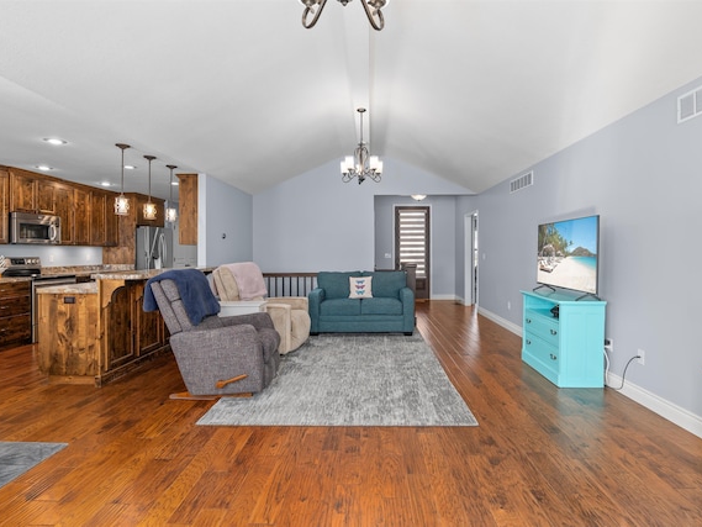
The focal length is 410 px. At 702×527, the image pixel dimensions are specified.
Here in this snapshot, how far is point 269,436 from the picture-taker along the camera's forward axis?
8.53 ft

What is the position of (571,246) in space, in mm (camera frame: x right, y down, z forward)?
(2075, -162, 3750)

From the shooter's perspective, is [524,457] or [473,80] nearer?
[524,457]

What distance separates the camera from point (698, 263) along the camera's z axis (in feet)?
8.36

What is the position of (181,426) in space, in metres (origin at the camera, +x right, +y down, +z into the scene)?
(-1.14, 1.10, 2.78)

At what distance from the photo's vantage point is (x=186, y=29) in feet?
8.83

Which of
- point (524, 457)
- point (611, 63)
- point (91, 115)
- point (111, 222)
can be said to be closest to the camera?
point (524, 457)

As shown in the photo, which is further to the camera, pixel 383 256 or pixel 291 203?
pixel 383 256

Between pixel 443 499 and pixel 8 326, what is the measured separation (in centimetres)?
545

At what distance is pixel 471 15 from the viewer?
8.92ft

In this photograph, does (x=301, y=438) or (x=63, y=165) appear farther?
(x=63, y=165)

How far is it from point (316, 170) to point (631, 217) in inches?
222

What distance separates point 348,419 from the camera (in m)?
2.83

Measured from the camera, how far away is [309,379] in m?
3.70

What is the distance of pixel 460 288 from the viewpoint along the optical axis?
30.3 feet

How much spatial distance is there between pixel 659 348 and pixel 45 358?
16.5 feet

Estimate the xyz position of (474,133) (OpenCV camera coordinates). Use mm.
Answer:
(1493, -1563, 4856)

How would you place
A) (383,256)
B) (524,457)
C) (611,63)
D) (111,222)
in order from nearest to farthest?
(524,457), (611,63), (111,222), (383,256)

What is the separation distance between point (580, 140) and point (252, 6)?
10.6ft

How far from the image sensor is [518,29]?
2.74 m

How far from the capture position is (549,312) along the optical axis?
13.1 ft

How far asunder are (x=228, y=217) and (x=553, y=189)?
472 centimetres

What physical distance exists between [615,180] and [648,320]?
1.20 metres
